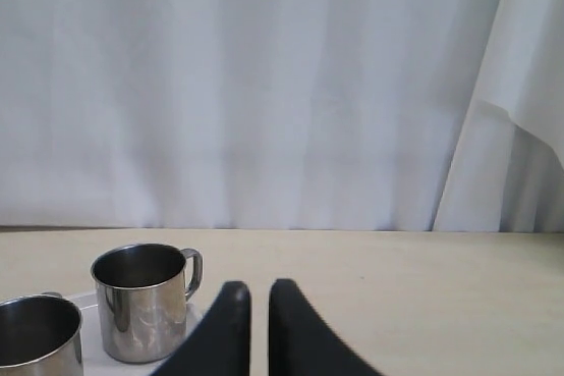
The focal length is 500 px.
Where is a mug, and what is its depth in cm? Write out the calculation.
Position in the image: (144, 293)
Edge pixels: (146, 244), (146, 362)
Apparent size = 362 - 244 = 118 px
Actual size ~ 10.8 cm
Depth = focal length * actual size / apparent size = 500 * 10.8 / 118 = 45.8 cm
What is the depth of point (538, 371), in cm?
46.0
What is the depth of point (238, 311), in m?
0.098
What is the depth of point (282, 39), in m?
0.625
